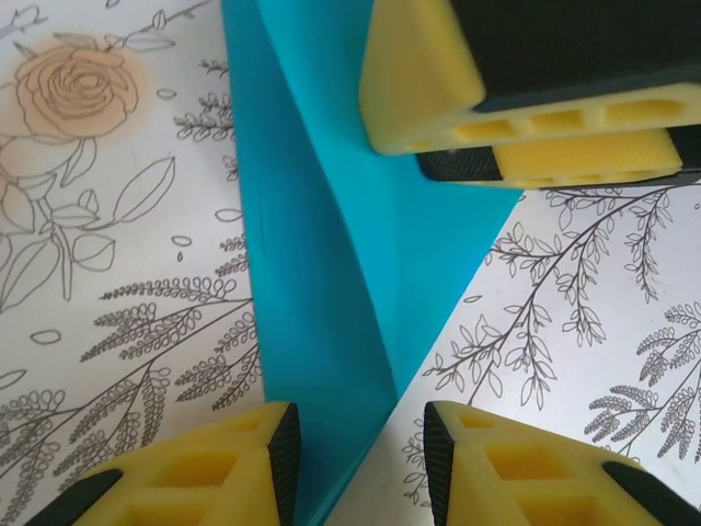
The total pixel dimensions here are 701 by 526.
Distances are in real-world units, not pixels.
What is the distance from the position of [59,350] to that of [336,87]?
90 millimetres

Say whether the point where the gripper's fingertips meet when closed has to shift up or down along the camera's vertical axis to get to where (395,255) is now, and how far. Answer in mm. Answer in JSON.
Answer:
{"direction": "up", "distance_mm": 36}

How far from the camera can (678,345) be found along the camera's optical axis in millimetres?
136

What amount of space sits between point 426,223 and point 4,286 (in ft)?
0.333

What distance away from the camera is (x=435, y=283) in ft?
0.384

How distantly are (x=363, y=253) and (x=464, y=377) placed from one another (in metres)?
0.043

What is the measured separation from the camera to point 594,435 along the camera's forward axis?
0.120m

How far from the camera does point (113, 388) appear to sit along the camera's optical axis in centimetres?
9.2

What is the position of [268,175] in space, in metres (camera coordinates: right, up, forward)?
(-0.022, 0.023, 0.111)

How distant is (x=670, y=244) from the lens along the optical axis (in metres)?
0.146

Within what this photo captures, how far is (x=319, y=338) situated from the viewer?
0.105m

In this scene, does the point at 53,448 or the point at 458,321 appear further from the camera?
the point at 458,321

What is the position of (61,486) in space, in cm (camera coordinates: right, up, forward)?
(-5.9, -4.5, 8.6)

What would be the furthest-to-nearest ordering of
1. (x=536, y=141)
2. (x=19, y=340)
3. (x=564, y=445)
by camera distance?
(x=536, y=141), (x=19, y=340), (x=564, y=445)

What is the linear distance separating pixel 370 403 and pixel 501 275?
0.177ft

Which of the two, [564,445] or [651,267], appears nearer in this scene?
[564,445]

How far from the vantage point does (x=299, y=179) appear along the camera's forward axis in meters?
0.111

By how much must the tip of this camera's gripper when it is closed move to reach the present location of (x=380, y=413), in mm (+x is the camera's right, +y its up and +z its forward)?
(5, -2, 10)

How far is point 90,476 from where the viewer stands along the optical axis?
6.2 cm

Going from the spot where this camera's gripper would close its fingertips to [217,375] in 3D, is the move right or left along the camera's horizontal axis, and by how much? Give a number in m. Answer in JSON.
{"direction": "left", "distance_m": 0.033}

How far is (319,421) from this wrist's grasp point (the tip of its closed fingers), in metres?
0.013

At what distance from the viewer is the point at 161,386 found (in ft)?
0.311

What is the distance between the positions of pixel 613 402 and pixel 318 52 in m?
0.131

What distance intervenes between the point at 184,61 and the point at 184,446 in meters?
0.098

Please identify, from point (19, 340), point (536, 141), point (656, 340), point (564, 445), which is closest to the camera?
point (564, 445)

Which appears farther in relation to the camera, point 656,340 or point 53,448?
point 656,340

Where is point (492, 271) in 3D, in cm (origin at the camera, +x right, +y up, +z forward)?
(4.0, -0.2, 12.4)
